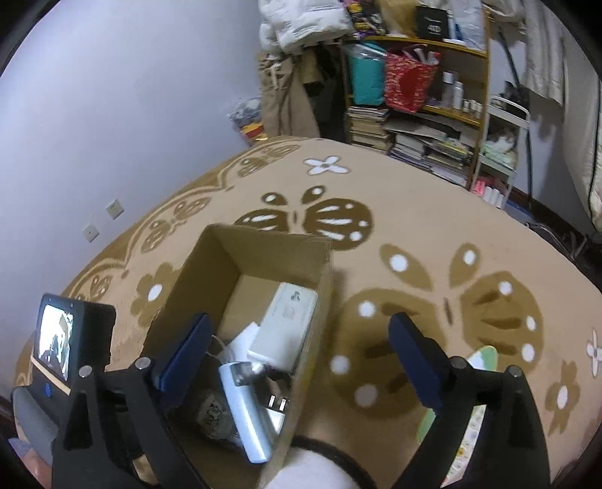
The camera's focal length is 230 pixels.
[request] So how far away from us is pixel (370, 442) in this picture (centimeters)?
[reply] Approximately 17.3 cm
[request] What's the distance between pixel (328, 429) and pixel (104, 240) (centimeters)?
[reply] Approximately 141.9 cm
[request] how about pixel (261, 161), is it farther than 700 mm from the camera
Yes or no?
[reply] No
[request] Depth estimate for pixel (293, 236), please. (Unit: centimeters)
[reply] Approximately 22.4 cm
